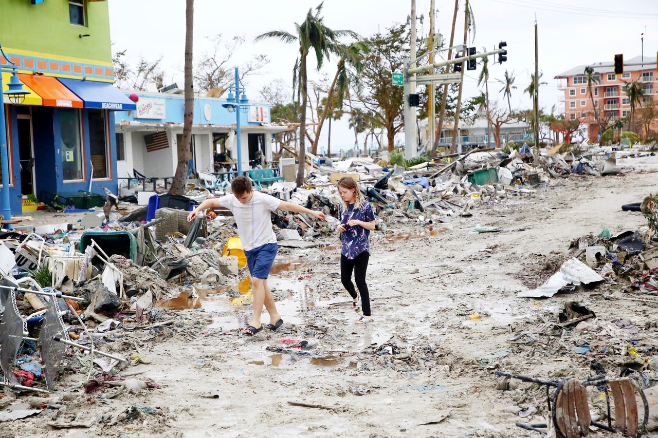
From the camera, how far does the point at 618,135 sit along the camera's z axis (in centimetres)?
7194

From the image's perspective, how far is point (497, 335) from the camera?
6.11 meters

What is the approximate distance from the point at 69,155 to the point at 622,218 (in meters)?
15.3

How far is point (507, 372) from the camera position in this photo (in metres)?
4.88

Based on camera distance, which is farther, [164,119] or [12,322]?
[164,119]

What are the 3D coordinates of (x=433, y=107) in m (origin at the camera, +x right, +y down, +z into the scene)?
(6.31, -6.76, 38.16)

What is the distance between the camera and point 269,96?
66750mm

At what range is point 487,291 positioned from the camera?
8.19m

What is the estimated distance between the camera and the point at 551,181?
1129 inches

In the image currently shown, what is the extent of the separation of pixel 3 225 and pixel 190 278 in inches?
194

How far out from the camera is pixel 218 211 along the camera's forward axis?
1511cm

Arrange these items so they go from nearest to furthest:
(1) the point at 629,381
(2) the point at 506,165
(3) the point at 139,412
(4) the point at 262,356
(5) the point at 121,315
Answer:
(1) the point at 629,381
(3) the point at 139,412
(4) the point at 262,356
(5) the point at 121,315
(2) the point at 506,165

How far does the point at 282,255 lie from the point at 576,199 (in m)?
11.4

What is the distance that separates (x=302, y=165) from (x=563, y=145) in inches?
814

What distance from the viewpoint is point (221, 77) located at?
163 feet

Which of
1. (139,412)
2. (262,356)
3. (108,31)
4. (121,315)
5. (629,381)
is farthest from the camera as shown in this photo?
(108,31)

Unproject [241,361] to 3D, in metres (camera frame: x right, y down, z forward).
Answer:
(-0.79, 1.29, 5.69)

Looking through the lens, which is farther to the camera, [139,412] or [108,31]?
[108,31]

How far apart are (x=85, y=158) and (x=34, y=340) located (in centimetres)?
1539

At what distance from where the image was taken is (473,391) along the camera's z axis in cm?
461

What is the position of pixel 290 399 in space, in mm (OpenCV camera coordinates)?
(-283, 1317, 4594)

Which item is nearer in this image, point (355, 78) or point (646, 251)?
point (646, 251)

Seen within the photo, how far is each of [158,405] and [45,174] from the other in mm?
16157
